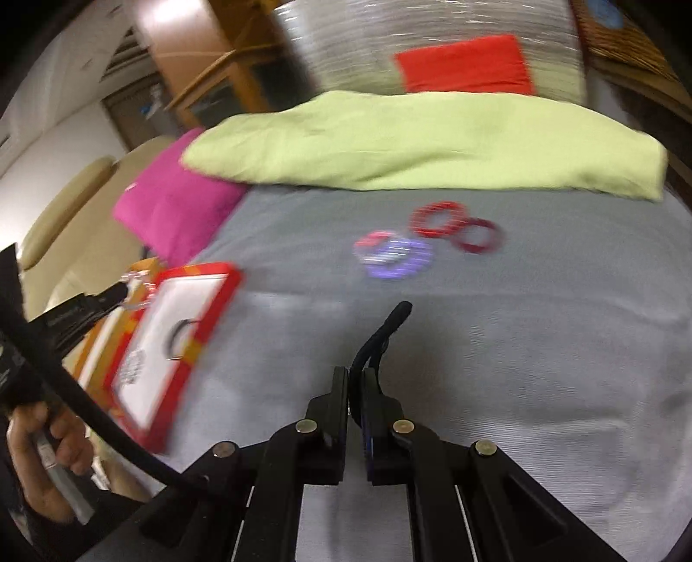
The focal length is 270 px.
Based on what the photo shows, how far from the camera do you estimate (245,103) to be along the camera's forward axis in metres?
0.66

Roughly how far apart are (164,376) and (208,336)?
0.288 feet

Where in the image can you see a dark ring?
(179, 335)

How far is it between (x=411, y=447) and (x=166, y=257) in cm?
54.9

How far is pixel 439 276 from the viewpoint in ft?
0.75

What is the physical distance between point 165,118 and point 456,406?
467.1 centimetres

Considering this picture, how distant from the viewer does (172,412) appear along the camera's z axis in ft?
0.73

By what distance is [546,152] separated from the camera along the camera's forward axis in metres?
0.23

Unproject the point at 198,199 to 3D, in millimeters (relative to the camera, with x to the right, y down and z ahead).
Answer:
(-314, -215, 450)

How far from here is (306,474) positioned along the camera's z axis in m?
0.06

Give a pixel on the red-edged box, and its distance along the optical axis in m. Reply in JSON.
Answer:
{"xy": [216, 302], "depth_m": 0.293}

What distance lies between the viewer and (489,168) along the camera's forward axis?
0.28 meters

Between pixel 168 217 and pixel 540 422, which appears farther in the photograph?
pixel 168 217

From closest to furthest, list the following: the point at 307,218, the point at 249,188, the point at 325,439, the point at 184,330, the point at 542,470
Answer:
the point at 325,439
the point at 542,470
the point at 184,330
the point at 307,218
the point at 249,188

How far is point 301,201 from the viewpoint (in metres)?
0.42

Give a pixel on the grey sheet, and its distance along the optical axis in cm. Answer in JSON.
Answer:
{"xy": [519, 346], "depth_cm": 16.2}

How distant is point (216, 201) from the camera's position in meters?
0.47

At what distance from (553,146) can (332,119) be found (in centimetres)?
36.5

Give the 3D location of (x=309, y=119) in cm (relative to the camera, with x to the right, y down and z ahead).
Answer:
(-8.2, -36.1, 42.6)
